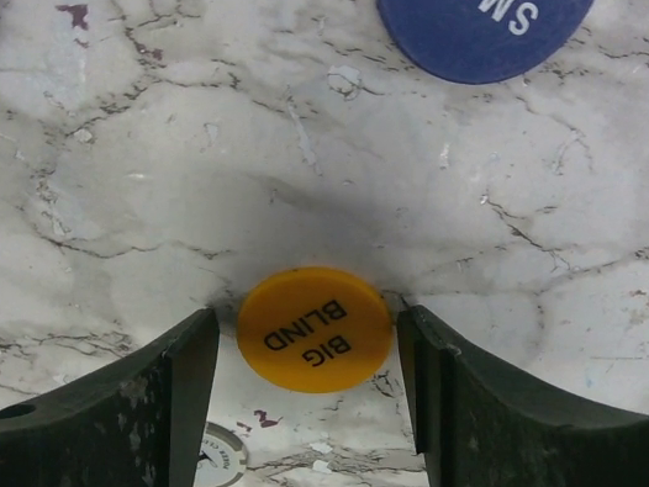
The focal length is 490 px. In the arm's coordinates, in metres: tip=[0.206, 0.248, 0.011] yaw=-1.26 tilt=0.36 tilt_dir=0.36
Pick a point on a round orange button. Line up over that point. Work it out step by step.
Round orange button: pixel (315, 333)
Spot straight below the gripper: (311, 317)
Gap right in the picture: about 0.001 m
Gap up in the picture: about -0.003 m
Picture right, in the arm's axes = (cos(yaw), sin(yaw)) = (cos(-1.26), sin(-1.26)) = (0.306, -0.952)
Picture up, in the arm's axes = (-sin(yaw), cos(yaw)) = (0.952, 0.306)
Move = gap right * picture right + gap up * picture up = 0.001 * (0.306, -0.952) + (-0.003) * (0.952, 0.306) = (-0.003, -0.002) m
Goal = tip + move = (0.206, 0.248) + (-0.003, -0.002) = (0.203, 0.246) m
Distance to move = sqrt((-0.003)^2 + (-0.002)^2) = 0.004 m
Lined up to begin with (within 0.02 m)? 0.004 < 0.02, so yes
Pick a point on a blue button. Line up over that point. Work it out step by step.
Blue button: pixel (476, 19)
Spot straight below the gripper: (311, 317)
Gap right in the picture: about 0.039 m
Gap up in the picture: about 0.082 m
Picture right, in the arm's axes = (cos(yaw), sin(yaw)) = (cos(-1.26), sin(-1.26)) = (0.306, -0.952)
Picture up, in the arm's axes = (-sin(yaw), cos(yaw)) = (0.952, 0.306)
Move = gap right * picture right + gap up * picture up = 0.039 * (0.306, -0.952) + 0.082 * (0.952, 0.306) = (0.090, -0.012) m
Goal = tip + move = (0.206, 0.248) + (0.090, -0.012) = (0.296, 0.236) m
Distance to move = sqrt(0.090^2 + (-0.012)^2) = 0.091 m
Lined up to begin with (within 0.02 m)? 0.091 >= 0.02, so no
